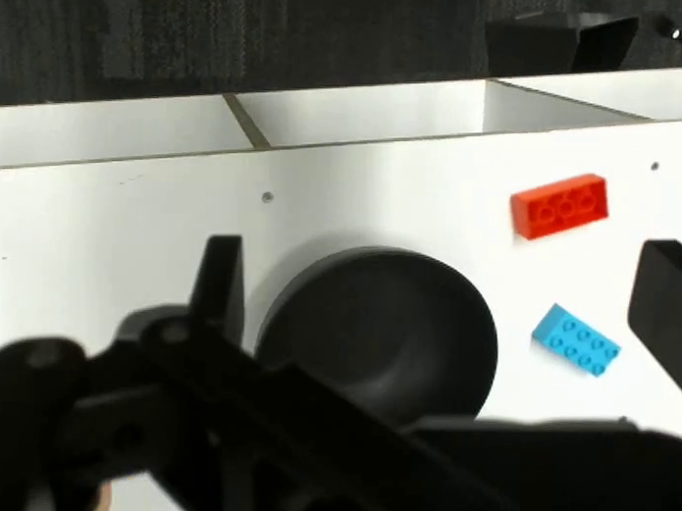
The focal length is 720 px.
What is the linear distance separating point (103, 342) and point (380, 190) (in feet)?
0.744

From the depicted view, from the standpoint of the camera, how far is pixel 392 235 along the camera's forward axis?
0.531 m

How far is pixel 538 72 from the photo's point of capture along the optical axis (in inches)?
47.61

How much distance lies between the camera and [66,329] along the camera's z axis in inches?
19.79

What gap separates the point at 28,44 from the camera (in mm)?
1190

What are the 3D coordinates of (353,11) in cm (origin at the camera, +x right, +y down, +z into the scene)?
(2.3, -44.7, 129.9)

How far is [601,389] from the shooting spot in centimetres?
61.9

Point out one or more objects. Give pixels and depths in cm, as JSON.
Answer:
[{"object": "blue Lego", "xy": [575, 340], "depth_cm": 57.8}, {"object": "bowl", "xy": [389, 309], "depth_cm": 53.1}]

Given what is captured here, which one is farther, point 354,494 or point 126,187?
point 126,187

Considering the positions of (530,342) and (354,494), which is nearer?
(354,494)

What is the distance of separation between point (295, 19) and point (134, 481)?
946 mm

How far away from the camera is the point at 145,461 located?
11.6 centimetres

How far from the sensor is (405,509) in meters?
0.073

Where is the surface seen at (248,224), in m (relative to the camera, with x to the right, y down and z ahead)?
(-0.065, -0.022, 0.504)

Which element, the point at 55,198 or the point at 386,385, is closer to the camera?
the point at 55,198

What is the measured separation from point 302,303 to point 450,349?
0.425 ft

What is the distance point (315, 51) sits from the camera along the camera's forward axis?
4.290 feet
